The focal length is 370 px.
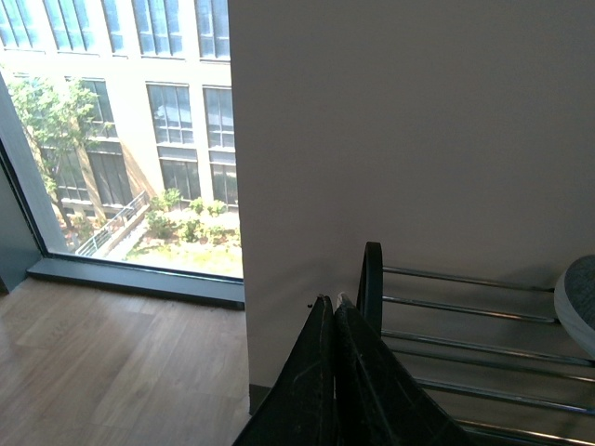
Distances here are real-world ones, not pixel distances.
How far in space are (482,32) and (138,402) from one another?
93.1cm

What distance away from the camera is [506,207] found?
1.488 feet

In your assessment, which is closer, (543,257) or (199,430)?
(543,257)

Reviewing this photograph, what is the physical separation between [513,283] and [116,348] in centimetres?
93.5

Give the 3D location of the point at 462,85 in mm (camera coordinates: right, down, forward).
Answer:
(177, -152, 392)

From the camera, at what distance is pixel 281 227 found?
525mm

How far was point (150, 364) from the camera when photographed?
92.9cm

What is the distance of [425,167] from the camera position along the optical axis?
0.446 m

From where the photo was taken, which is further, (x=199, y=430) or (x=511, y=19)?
(x=199, y=430)

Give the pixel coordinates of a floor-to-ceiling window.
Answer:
[112,140]

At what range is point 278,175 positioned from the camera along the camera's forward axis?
0.482 m

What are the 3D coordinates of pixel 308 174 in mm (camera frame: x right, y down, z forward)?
(15, -68, 474)

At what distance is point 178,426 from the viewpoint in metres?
0.786

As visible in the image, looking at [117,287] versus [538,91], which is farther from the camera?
[117,287]

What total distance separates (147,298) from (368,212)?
90.5 cm

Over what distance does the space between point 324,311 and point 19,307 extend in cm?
134.9

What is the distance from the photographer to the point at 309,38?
391mm

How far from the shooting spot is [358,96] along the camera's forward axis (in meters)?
0.413
